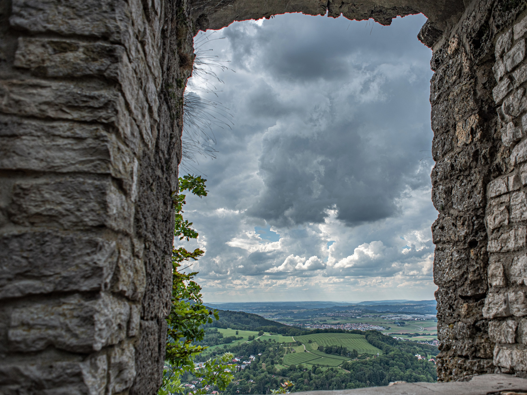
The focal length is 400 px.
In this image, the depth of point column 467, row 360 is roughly 1.884 m.
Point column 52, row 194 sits 0.934 m from the camera.
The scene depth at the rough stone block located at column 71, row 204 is 0.940 m.
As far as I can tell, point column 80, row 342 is 0.898 m from the camera.
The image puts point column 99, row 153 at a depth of 0.972 m.
